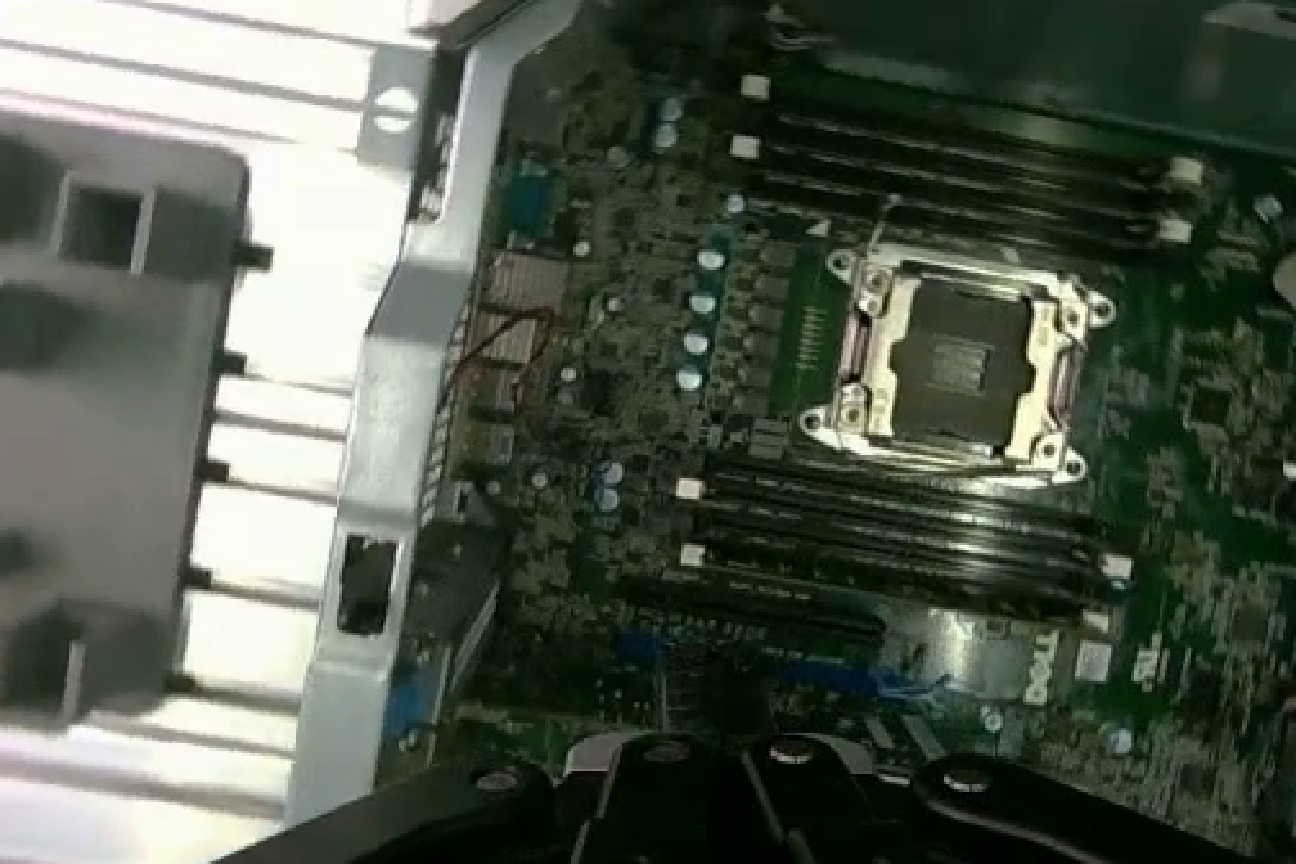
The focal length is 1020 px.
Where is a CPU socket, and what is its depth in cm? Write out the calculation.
Pixel: (960, 358)
Edge pixels: (841, 346), (1077, 387)
Size in the image = sqrt((1077 - 841)**2 + (387 - 346)**2) = 240 px
Real size ~ 8.3 cm
Depth = focal length * real size / size in the image = 1020 * 8.3 / 240 = 35.3 cm
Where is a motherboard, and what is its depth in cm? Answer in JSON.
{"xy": [909, 397], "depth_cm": 34.9}
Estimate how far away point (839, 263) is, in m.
0.35
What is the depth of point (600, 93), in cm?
34.7
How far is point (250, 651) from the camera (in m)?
0.37
